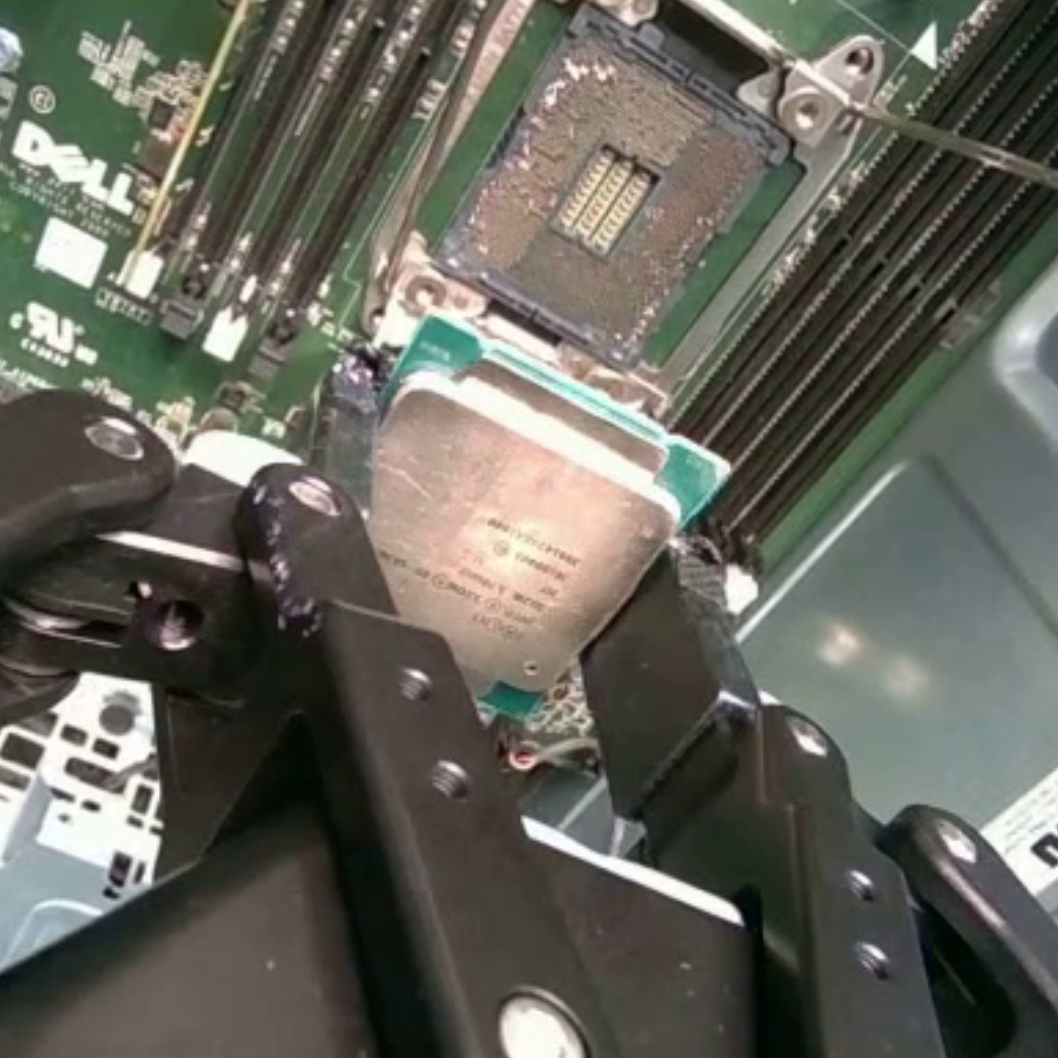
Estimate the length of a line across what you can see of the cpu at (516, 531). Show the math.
Actual size: about 4.2 cm
Endpoints: (373, 448), (628, 597)
Apparent size = sqrt((628 - 373)^2 + (597 - 448)^2) = 295 px
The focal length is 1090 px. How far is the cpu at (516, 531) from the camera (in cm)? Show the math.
Depth = focal length * actual size / apparent size = 1090 * 4.2 / 295 = 15.5 cm
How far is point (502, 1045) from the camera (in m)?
0.06
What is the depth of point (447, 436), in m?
0.14
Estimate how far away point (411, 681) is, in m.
0.09
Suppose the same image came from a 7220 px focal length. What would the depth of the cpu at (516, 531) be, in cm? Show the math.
Depth = focal length * actual size / apparent size = 7220 * 4.2 / 295 = 102.8 cm
